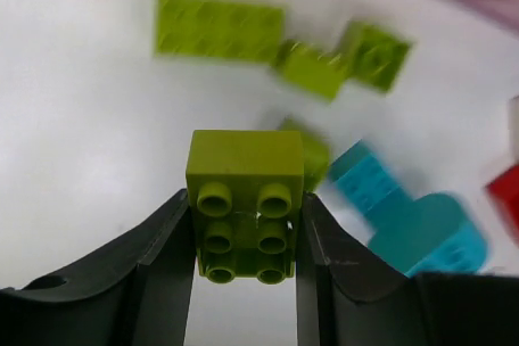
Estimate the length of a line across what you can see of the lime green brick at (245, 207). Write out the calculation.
Actual size ≈ 4.9 cm
Edges: (245, 131), (245, 277)
Size in the image = 277 - 131 = 146 px
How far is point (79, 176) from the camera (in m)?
0.252
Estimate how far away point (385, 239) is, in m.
0.251
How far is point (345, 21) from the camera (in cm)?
25.0
